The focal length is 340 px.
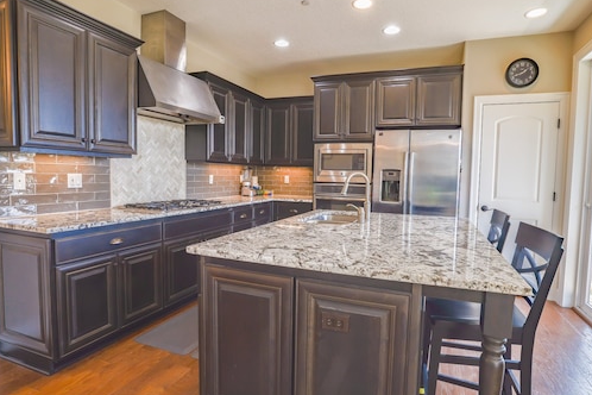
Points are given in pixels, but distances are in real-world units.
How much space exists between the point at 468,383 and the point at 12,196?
9.58 feet

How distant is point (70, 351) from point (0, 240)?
83 cm

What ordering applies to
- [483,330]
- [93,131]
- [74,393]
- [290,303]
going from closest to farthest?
[483,330], [290,303], [74,393], [93,131]

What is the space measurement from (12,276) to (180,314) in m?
1.19

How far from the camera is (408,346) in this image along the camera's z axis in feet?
3.81

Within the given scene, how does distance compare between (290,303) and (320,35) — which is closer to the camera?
(290,303)

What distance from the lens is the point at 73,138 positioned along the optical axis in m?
2.35

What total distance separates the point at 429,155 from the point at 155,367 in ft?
10.4

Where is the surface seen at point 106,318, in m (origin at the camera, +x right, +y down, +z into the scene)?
(-1.27, 0.82, 2.33)

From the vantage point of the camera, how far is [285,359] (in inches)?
53.1

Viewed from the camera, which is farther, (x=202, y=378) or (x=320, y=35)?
(x=320, y=35)

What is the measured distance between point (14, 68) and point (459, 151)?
3.72m

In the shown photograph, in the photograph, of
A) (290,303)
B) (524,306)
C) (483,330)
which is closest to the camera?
(483,330)

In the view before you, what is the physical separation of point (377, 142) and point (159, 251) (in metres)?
2.55

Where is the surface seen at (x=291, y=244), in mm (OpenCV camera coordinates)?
(-14, 208, 1487)

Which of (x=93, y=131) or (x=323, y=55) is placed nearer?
(x=93, y=131)

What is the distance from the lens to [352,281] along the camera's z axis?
123 centimetres

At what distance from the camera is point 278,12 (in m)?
3.05

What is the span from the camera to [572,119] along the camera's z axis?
310cm

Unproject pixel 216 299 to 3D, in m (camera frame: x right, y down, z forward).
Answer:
(-0.34, 0.44, 1.48)

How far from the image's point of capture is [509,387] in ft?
5.14

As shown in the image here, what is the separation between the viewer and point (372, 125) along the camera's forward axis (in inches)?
155

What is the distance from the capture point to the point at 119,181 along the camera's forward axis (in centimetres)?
306
